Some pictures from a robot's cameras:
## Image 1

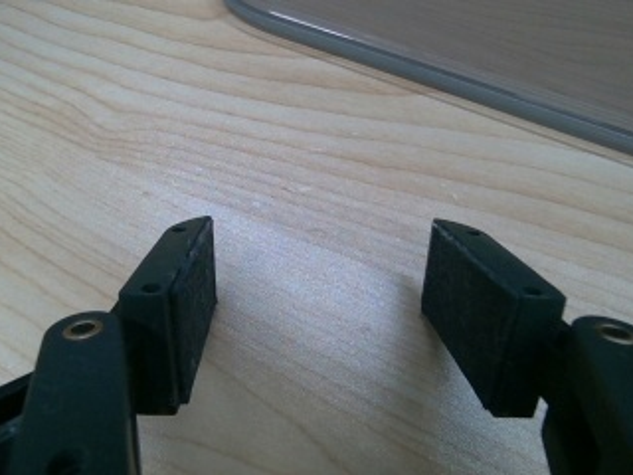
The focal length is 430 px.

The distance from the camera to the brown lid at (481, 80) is fifteen centimetres.
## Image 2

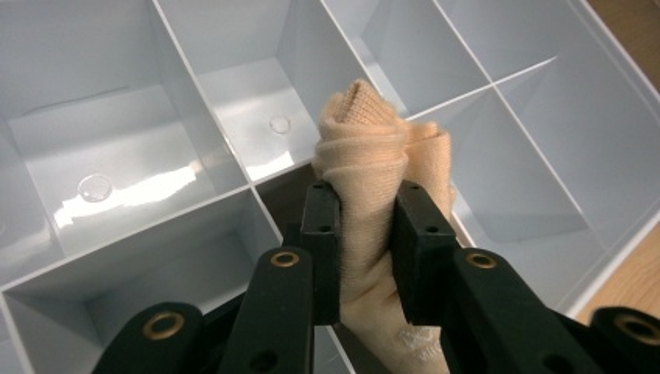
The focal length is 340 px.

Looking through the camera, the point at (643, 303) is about twenty-two centimetres away.
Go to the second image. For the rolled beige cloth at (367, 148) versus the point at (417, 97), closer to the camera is the rolled beige cloth at (367, 148).
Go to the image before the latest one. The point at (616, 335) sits six centimetres from the camera.
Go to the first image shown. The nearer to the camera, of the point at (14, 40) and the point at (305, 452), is the point at (305, 452).
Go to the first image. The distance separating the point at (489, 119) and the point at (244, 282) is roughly ten centimetres.
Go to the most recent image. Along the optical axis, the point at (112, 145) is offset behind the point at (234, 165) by four centimetres.
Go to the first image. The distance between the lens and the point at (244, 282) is eleven centimetres.
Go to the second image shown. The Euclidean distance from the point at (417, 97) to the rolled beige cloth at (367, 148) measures twelve centimetres.
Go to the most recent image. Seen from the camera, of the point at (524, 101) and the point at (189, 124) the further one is the point at (524, 101).
